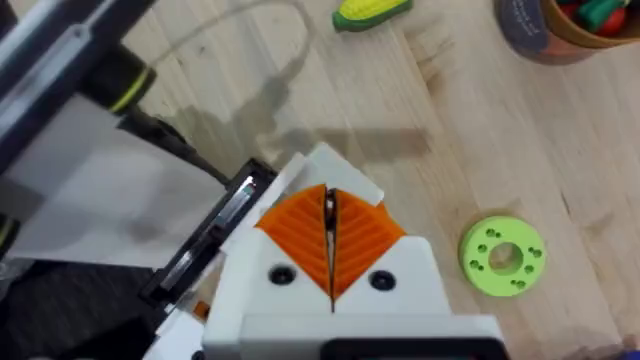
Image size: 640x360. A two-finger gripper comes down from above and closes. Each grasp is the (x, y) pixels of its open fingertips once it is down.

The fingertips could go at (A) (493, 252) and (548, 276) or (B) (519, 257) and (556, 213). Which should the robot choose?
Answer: A

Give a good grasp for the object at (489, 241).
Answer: [[500, 251], [528, 214]]

